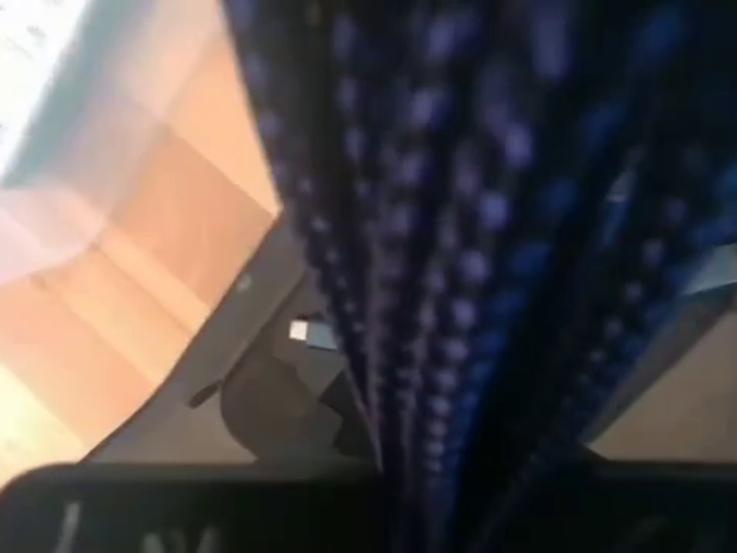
Under 5 in from the camera, point (255, 318)? Return a boolean.
False

Check: point (499, 461) nearer than 1 in to camera? Return a boolean.
False

How far is point (82, 341) away from point (16, 463)?
My estimate is 3.1 in.

